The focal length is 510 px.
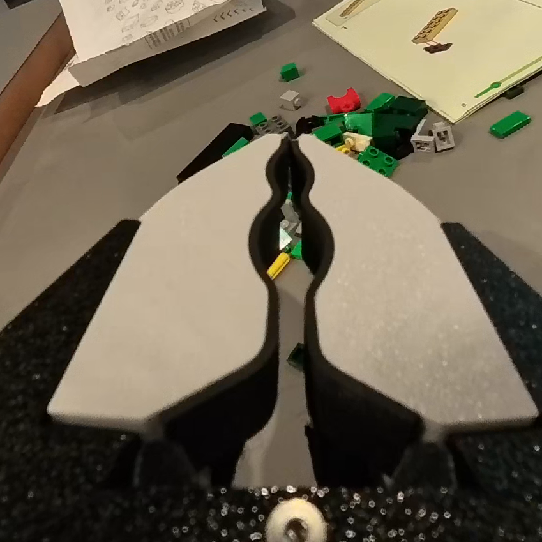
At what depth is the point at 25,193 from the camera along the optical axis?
1.126ft

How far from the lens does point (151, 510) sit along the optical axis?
2.25 inches

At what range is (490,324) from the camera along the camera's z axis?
0.255ft

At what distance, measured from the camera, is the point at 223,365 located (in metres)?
0.07

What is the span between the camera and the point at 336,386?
0.240 ft

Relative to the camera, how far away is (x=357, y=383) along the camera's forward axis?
7.1 centimetres

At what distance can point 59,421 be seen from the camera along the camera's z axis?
69 millimetres
